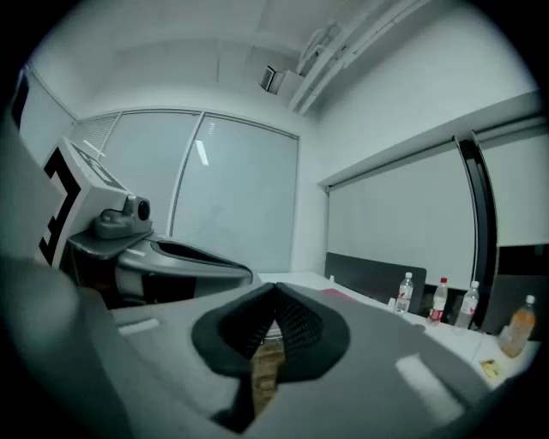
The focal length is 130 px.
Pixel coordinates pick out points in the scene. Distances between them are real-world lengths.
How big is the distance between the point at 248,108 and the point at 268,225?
1.462 m

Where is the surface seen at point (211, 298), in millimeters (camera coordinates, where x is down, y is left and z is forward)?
(48, 38, 66)

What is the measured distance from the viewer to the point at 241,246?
1.170 meters

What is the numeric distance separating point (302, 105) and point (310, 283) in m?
2.120

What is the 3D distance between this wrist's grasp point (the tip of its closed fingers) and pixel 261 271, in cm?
120.4

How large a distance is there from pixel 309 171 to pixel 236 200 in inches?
35.50

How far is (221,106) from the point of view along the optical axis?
1.200m

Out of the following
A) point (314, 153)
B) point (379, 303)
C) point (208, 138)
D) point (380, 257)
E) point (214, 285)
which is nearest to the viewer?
point (214, 285)

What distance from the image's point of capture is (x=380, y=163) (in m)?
0.830

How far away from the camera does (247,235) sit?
1196 mm

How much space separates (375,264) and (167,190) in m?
1.713

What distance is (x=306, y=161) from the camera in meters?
1.463

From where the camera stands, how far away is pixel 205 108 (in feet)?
3.641

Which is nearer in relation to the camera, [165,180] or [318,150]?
[165,180]

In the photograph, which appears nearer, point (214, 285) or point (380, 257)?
point (214, 285)

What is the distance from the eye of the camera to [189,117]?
3.456 ft

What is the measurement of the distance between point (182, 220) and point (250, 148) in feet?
3.221

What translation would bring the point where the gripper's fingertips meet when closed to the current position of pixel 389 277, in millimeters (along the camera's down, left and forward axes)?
(286, -665, 456)

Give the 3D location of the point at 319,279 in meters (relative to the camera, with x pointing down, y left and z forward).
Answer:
(0.551, -0.407, 1.079)

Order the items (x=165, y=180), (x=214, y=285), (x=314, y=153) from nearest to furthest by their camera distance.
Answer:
(x=214, y=285) < (x=165, y=180) < (x=314, y=153)

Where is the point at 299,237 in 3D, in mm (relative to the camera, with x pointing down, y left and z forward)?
(196, -265, 1344)

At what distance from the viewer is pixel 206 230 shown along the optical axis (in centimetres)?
107.8

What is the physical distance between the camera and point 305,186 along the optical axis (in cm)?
142.4

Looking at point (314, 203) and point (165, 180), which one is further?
point (314, 203)

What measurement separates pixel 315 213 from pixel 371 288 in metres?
0.937

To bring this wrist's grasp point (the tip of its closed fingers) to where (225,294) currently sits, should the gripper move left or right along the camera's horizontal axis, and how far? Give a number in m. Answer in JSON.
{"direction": "left", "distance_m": 0.026}

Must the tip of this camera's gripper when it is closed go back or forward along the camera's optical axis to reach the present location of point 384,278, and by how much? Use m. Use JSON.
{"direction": "forward", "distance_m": 0.480}
